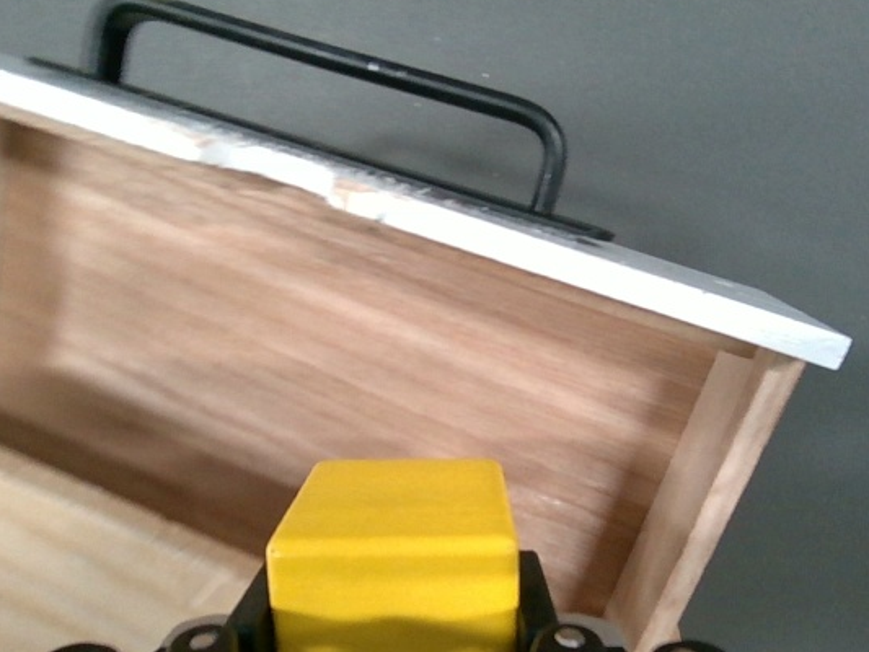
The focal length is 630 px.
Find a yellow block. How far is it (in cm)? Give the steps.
Position in the image: (392, 555)
Opposite edges: (271, 606), (516, 606)
Size in pixels = 516 - 271 = 245 px
Real size ≈ 4.8 cm
Distance from the camera = focal length × real size / size in pixels = 630 × 4.8 / 245 = 12.3 cm
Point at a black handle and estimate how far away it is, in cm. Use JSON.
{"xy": [124, 8], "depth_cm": 20.1}
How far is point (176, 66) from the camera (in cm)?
35.2
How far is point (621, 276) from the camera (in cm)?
16.0
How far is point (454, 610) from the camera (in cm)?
12.2
